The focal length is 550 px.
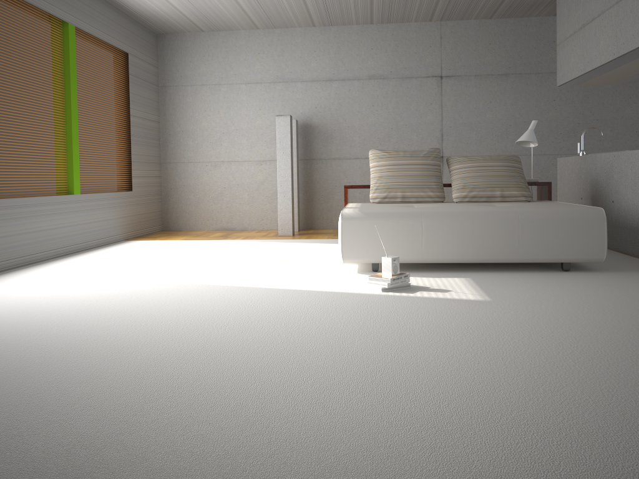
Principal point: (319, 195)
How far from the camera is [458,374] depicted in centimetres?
223

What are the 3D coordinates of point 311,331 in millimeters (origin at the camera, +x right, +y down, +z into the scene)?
(-41, 714, 2892)

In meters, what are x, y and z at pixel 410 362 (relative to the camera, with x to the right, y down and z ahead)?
(0.39, 0.72, 2.38)

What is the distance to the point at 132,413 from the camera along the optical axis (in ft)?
6.28

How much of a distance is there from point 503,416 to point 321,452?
64 centimetres

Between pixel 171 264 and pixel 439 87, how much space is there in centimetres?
505

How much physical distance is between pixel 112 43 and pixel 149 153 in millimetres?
1782

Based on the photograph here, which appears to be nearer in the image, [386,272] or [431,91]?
[386,272]

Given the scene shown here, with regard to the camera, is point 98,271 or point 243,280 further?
point 98,271

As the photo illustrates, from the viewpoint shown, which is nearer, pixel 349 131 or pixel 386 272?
pixel 386 272

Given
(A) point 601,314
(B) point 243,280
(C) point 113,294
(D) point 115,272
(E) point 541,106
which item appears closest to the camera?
(A) point 601,314

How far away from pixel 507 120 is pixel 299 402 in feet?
23.7

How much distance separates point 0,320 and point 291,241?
4062 millimetres

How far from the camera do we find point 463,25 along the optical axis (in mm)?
8323

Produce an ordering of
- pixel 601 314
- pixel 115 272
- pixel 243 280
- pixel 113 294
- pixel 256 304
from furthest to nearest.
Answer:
pixel 115 272, pixel 243 280, pixel 113 294, pixel 256 304, pixel 601 314

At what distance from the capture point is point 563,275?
4.33m

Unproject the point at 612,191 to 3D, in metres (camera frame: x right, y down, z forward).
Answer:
(3.03, -0.04, 5.71)

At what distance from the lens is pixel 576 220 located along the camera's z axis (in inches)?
174

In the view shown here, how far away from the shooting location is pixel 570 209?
14.7 ft

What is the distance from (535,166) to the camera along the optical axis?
8.30 metres

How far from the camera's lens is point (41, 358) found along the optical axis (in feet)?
8.28

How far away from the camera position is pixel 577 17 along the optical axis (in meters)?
6.60

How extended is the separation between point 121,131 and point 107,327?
17.9 ft
